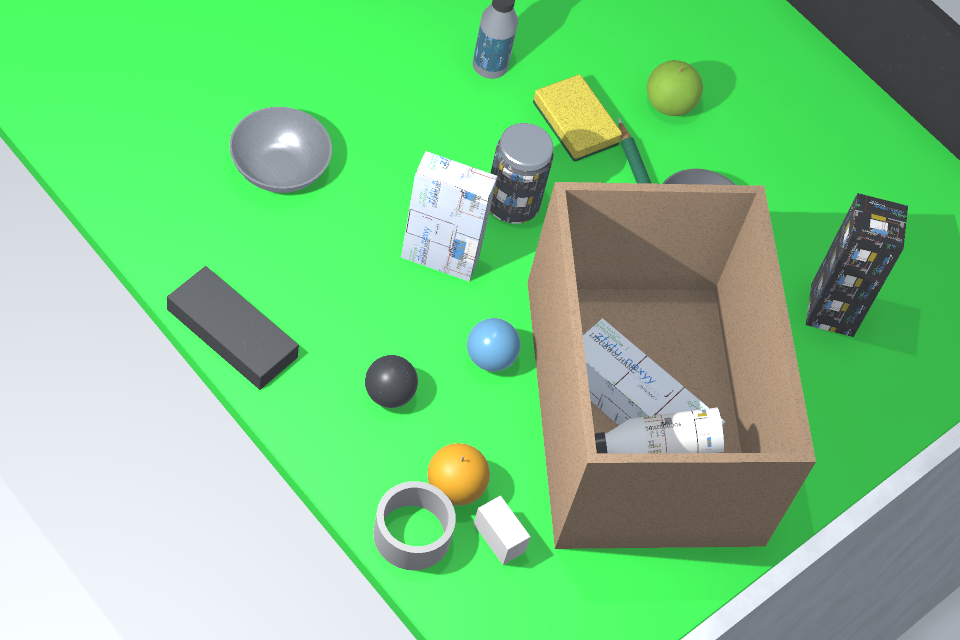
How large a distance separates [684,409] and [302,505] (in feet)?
3.085

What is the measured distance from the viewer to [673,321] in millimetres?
2446

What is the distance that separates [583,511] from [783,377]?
0.916 ft

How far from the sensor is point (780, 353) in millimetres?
2201

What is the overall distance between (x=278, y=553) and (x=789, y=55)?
1107 mm

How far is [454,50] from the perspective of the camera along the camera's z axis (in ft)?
8.678

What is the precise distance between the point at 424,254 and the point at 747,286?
16.29 inches

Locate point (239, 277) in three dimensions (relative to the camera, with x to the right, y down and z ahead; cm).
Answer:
(-30.5, -5.4, 239.9)

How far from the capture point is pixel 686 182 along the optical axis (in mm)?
2558

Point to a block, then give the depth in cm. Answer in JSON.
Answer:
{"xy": [501, 530], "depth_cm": 220.9}

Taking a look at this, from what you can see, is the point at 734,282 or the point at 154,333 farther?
the point at 154,333

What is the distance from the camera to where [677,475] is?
83.12 inches

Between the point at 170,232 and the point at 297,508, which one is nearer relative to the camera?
the point at 170,232

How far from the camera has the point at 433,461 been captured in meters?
2.236

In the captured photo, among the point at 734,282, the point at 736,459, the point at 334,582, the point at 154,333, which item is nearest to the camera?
the point at 736,459

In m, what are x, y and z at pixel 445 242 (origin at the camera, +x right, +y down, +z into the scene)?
(-0.044, -0.098, 2.388)

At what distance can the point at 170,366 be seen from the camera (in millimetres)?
3152

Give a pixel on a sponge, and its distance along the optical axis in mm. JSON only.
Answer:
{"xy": [577, 117], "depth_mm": 2576}

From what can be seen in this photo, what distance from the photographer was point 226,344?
7.569 feet
